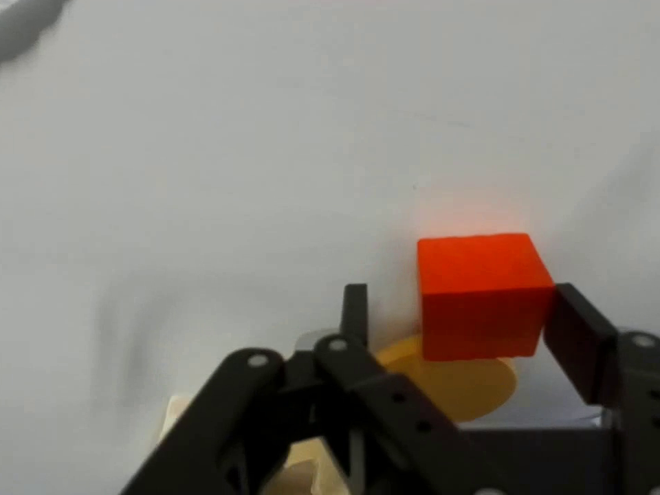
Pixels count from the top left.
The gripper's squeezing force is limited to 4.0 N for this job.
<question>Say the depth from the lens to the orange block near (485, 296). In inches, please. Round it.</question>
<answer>about 6 inches</answer>
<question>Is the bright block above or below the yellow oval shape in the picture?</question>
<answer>Above</answer>
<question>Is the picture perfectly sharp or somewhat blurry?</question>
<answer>Blurry</answer>
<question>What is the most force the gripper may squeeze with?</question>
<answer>The gripper may squeeze with at most 4.0 N.</answer>
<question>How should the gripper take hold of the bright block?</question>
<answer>Close the fingers evenly on two opposite flat sides of it.</answer>
